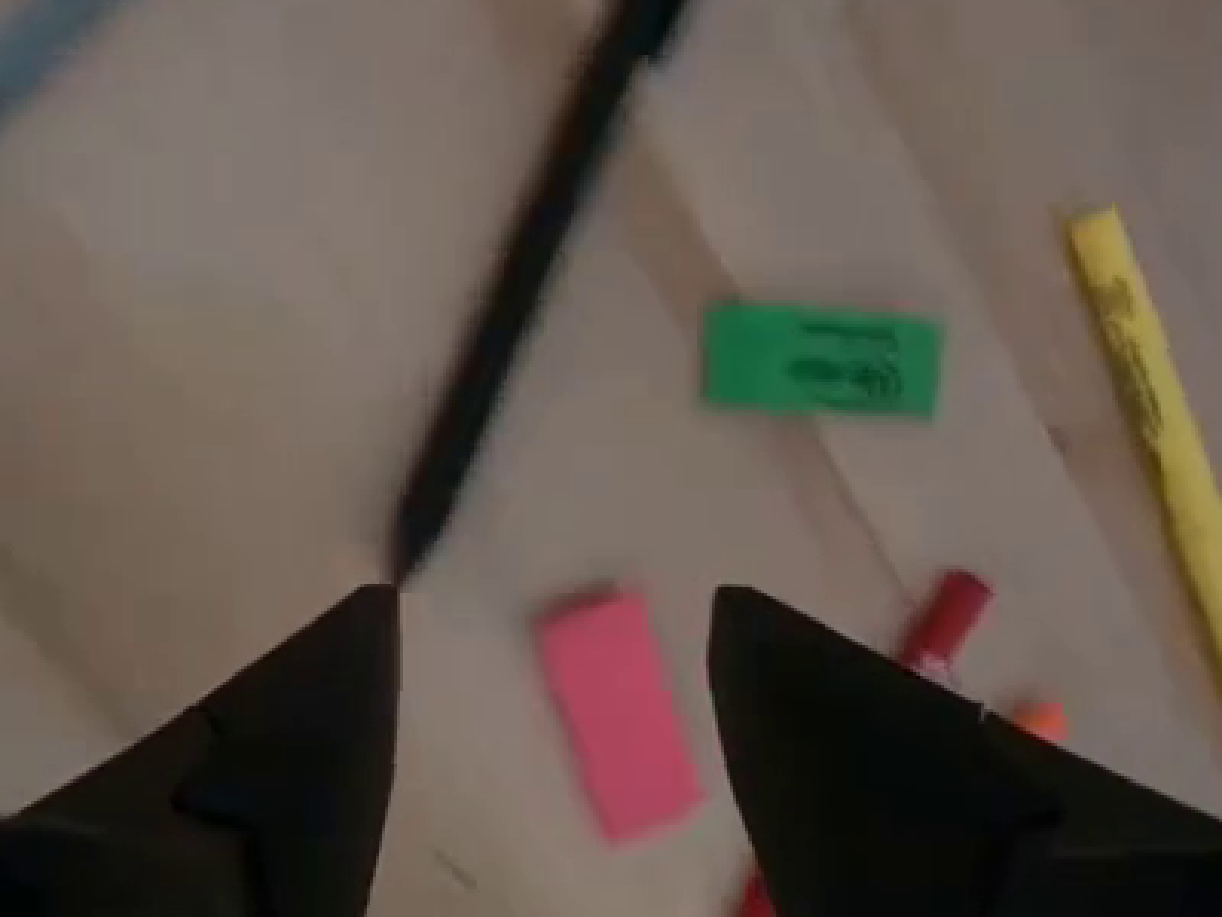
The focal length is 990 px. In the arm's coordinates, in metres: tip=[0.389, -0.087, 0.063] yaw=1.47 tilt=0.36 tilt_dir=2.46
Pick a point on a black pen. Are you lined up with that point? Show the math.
Black pen: at (539, 227)
Spot straight below the gripper: (462, 556)
Gap right in the picture ~ 0.013 m
Gap up in the picture ~ 0.058 m
Picture right, in the arm's axes = (cos(yaw), sin(yaw)) = (cos(1.47), sin(1.47)) = (0.101, 0.995)
Picture up, in the arm's axes = (-sin(yaw), cos(yaw)) = (-0.995, 0.101)
Move = gap right * picture right + gap up * picture up = 0.013 * (0.101, 0.995) + 0.058 * (-0.995, 0.101) = (-0.056, 0.019) m
Target = tip + move = (0.389, -0.087) + (-0.056, 0.019) = (0.333, -0.068) m
Distance to move = sqrt((-0.056)**2 + 0.019**2) = 0.059 m
Lined up (within 0.02 m)? 0.059 >= 0.02, so no
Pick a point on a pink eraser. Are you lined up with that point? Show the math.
Pink eraser: at (621, 710)
Spot straight below the gripper: (462, 556)
Gap right in the picture ~ 0.030 m
Gap up in the picture ~ -0.030 m
Picture right, in the arm's axes = (cos(yaw), sin(yaw)) = (cos(1.47), sin(1.47)) = (0.101, 0.995)
Picture up, in the arm's axes = (-sin(yaw), cos(yaw)) = (-0.995, 0.101)
Move = gap right * picture right + gap up * picture up = 0.030 * (0.101, 0.995) + (-0.030) * (-0.995, 0.101) = (0.033, 0.027) m
Target = tip + move = (0.389, -0.087) + (0.033, 0.027) = (0.422, -0.060) m
Distance to move = sqrt(0.033**2 + 0.027**2) = 0.043 m
Lined up (within 0.02 m)? 0.043 >= 0.02, so no
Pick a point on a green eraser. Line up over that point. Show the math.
Green eraser: at (820, 365)
Spot straight below the gripper: (462, 556)
Gap right in the picture ~ 0.070 m
Gap up in the picture ~ 0.034 m
Picture right, in the arm's axes = (cos(yaw), sin(yaw)) = (cos(1.47), sin(1.47)) = (0.101, 0.995)
Picture up, in the arm's axes = (-sin(yaw), cos(yaw)) = (-0.995, 0.101)
Move = gap right * picture right + gap up * picture up = 0.070 * (0.101, 0.995) + 0.034 * (-0.995, 0.101) = (-0.027, 0.073) m
Target = tip + move = (0.389, -0.087) + (-0.027, 0.073) = (0.362, -0.014) m
Distance to move = sqrt((-0.027)**2 + 0.073**2) = 0.078 m
Already lined up (within 0.02 m)? 0.078 >= 0.02, so no
